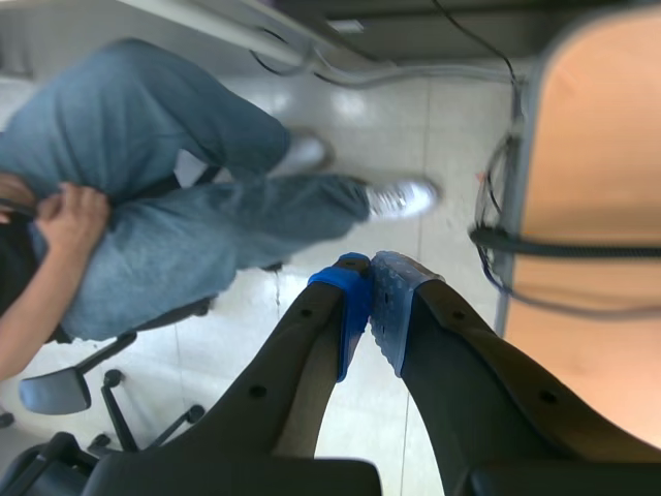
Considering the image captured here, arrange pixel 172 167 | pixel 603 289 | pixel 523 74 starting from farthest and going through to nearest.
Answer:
pixel 523 74
pixel 172 167
pixel 603 289

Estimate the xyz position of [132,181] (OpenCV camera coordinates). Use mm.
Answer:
(-390, -145, 786)

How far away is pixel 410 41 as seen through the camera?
0.788 m

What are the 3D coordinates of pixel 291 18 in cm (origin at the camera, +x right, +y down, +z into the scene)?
(-6.7, -38.5, 65.2)

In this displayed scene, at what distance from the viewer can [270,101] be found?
1.197 meters

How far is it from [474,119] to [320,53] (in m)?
0.448

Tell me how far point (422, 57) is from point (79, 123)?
29.01 inches

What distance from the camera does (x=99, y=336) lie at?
34.78 inches

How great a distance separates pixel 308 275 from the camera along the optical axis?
4.249 ft

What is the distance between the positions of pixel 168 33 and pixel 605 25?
1.308 metres

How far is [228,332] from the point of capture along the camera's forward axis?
148.3 cm

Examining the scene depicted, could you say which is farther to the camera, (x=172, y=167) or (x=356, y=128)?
(x=356, y=128)

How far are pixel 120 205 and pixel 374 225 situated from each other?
0.670 meters

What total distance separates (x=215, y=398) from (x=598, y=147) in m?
1.591

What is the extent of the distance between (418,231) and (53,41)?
4.868 feet

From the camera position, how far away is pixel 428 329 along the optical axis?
0.318 ft

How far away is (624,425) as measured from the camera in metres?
0.374

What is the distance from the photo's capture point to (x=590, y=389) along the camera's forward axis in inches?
14.77

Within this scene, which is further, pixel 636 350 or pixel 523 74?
pixel 523 74

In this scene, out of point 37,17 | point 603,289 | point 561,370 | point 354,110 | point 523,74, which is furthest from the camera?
point 37,17

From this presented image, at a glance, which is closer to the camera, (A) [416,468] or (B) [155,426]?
(A) [416,468]

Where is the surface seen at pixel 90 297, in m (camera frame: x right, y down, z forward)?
(-0.467, 0.080, 0.775)

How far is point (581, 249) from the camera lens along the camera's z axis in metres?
0.326
